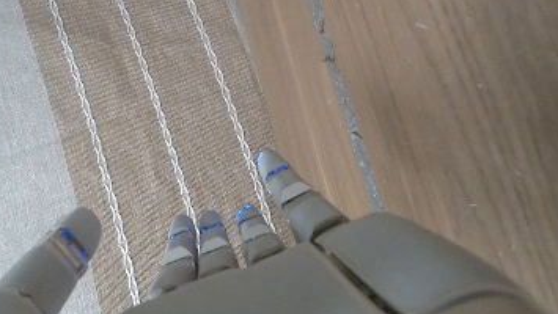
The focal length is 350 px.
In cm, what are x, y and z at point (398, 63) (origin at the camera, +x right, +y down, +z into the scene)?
(6.3, -4.7, 21.7)

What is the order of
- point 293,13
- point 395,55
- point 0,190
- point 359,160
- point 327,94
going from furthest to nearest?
point 0,190 > point 293,13 > point 327,94 > point 359,160 > point 395,55

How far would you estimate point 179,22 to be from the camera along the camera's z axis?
556 mm

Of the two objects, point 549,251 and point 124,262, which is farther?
point 124,262

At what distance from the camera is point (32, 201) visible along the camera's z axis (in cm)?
44.8

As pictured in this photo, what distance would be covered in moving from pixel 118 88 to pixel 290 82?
27.8 centimetres

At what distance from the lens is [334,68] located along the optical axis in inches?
11.59

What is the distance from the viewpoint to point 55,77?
0.50m

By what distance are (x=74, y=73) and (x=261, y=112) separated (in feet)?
0.97

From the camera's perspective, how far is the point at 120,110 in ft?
1.66

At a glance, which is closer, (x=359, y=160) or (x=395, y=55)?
(x=395, y=55)

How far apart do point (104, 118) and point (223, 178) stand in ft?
0.66

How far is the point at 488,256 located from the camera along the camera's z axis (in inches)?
7.27

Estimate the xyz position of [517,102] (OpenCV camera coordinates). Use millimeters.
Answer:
(86, -18, 154)

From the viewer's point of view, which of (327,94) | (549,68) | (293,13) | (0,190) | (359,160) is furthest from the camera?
(0,190)

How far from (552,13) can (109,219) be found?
476 millimetres

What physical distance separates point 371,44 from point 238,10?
1.269 feet

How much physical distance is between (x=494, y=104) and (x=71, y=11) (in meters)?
0.59

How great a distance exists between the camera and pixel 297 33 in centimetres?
35.1

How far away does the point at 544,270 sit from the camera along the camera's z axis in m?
0.16

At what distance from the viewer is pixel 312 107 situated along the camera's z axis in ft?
1.19

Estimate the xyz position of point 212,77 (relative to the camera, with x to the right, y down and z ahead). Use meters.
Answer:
(-0.104, -0.112, 0.543)

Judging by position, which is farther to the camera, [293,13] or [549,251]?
[293,13]
